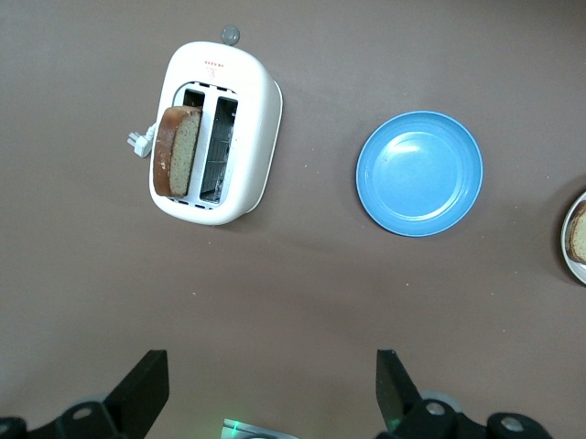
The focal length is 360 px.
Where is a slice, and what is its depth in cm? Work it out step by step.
Pixel: (179, 121)
Edges: (166, 196), (182, 106)
Span in the image = √((182 - 166)² + (196 - 106)²) = 91 px
Real span ≈ 10.1 cm
Distance from the camera = focal length · real span / span in the image = 360 · 10.1 / 91 = 40.0 cm
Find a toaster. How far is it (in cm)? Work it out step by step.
Pixel: (218, 78)
Edges: (197, 222), (232, 47)
Span in the image = √((232 - 197)² + (222 - 47)²) = 178 px
Real span ≈ 21.5 cm
Distance from the camera = focal length · real span / span in the image = 360 · 21.5 / 178 = 43.5 cm
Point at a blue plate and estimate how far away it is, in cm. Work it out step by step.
Pixel: (419, 162)
Edges: (356, 174), (482, 174)
Span in the image = 482 - 356 = 126 px
Real span ≈ 19.7 cm
Distance from the camera = focal length · real span / span in the image = 360 · 19.7 / 126 = 56.3 cm
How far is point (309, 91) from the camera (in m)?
0.57
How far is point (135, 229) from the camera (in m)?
0.63
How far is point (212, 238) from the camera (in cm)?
62.3
